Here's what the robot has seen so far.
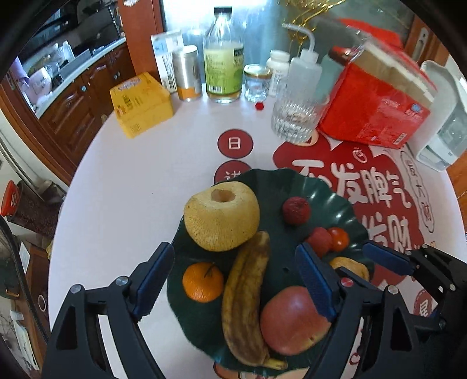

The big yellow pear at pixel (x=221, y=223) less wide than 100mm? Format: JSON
{"estimate": true}
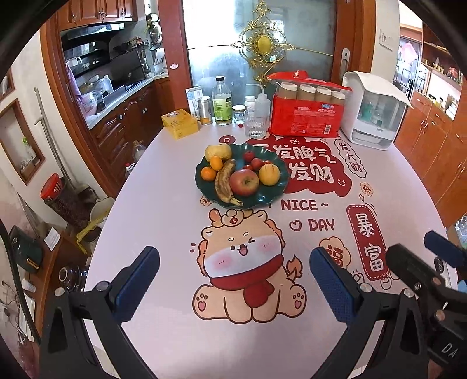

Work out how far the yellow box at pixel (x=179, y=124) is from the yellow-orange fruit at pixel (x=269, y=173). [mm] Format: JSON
{"estimate_mm": 411}
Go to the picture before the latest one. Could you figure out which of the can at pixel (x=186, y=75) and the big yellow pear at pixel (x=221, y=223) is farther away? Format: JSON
{"estimate": "can"}
